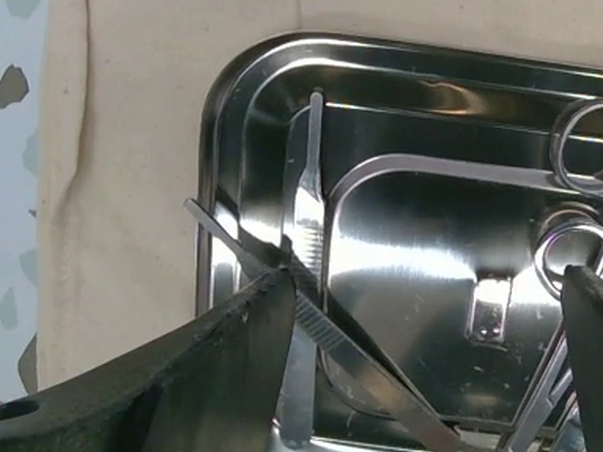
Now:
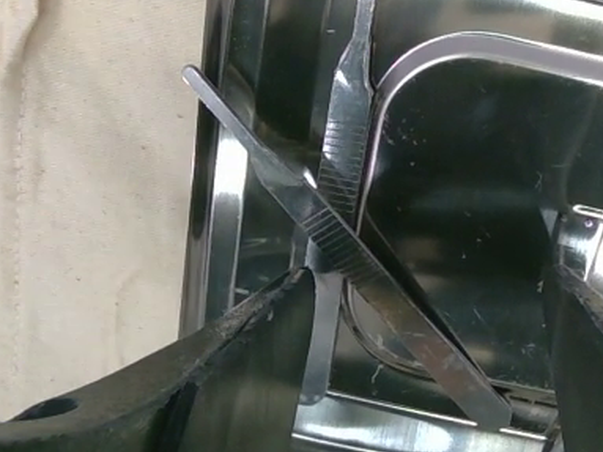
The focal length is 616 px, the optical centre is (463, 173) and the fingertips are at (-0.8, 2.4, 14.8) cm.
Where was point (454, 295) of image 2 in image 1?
[403, 350]
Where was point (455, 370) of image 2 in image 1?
[411, 409]
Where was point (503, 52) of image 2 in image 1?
[420, 165]
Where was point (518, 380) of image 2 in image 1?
[461, 413]
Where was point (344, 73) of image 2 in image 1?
[303, 188]
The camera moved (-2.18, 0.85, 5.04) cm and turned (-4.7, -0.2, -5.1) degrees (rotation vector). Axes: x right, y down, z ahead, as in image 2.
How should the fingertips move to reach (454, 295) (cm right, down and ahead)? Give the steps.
In image 1: (403, 350)
Lens distortion: small
Without the rotation = (403, 350) rotated by (4.7, 0.2, 5.1) degrees = (393, 291)
Shift in x = 393 - 454 = -61 px
Pixels from centre = 393 - 463 = -70 px
Depth = (focal length * move right - pixels from centre * move ahead) / shift = (616 * (-2.18) - (-70) * 5.04) / (-61) = (-1342.88 - (-352.8)) / (-61) = -990.08 / (-61) = 16.2 cm
Right of the camera = (x - centre x) * depth / focal length = (454 - 463) * 16.2 / 616 = -0.2 cm
Down from the camera = (y - centre y) * depth / focal length = (295 - 173) * 16.2 / 616 = 3.2 cm
Offset = (right, down, depth) - fingertips = (-0.2, 3.2, 16.2) - (-0.8, 2.4, 14.8) = (0.6, 0.8, 1.4) cm
Is that point where the fingertips would close? maybe
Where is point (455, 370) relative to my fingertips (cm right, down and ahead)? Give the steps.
In image 1: (411, 409)
Lens distortion: small
Without the rotation = (411, 409) rotated by (4.7, 0.2, 5.1) degrees = (397, 347)
Shift in x = 397 - 455 = -58 px
Pixels from centre = 397 - 463 = -66 px
Depth = (focal length * move right - pixels from centre * move ahead) / shift = (616 * (-2.18) - (-66) * 5.04) / (-58) = (-1342.88 - (-332.64)) / (-58) = -1010.24 / (-58) = 17.4 cm
Right of the camera = (x - centre x) * depth / focal length = (455 - 463) * 17.4 / 616 = -0.2 cm
Down from the camera = (y - centre y) * depth / focal length = (370 - 173) * 17.4 / 616 = 5.6 cm
Offset = (right, down, depth) - fingertips = (-0.2, 5.6, 17.4) - (-0.8, 2.4, 14.8) = (0.6, 3.2, 2.6) cm
Is that point where the fingertips would close? no
